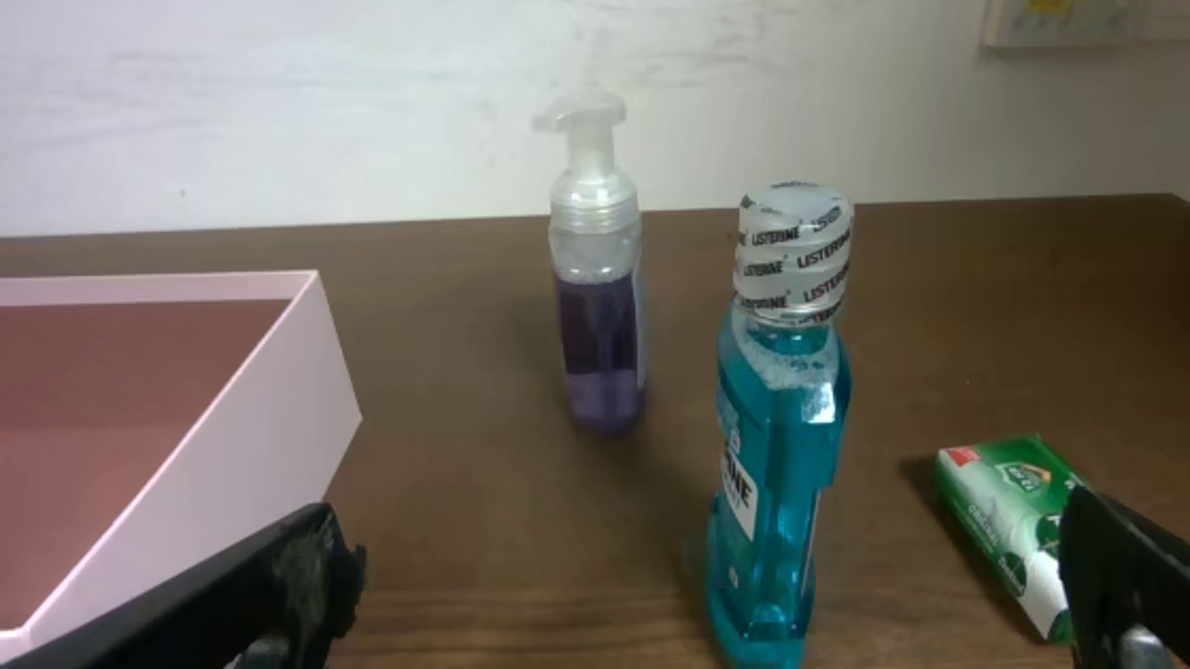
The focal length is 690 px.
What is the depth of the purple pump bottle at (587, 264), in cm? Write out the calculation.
Real size ≈ 4.1 cm
Edge pixels: (554, 268), (639, 258)
Size in the image = sqrt((639 - 554)^2 + (268 - 258)^2) = 86 px
Depth = focal length * real size / size in the image = 690 * 4.1 / 86 = 32.9 cm
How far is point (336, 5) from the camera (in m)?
0.528
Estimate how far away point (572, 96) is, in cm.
58.0
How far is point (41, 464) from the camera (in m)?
0.344
